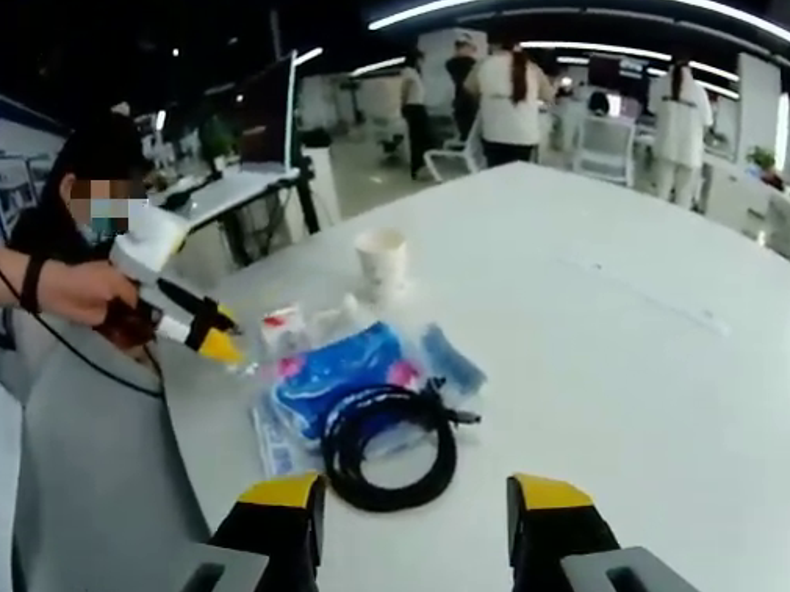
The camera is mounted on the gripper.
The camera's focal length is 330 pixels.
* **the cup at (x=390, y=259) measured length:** 99 mm.
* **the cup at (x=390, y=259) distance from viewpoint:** 388 mm.
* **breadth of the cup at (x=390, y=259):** 53 mm.
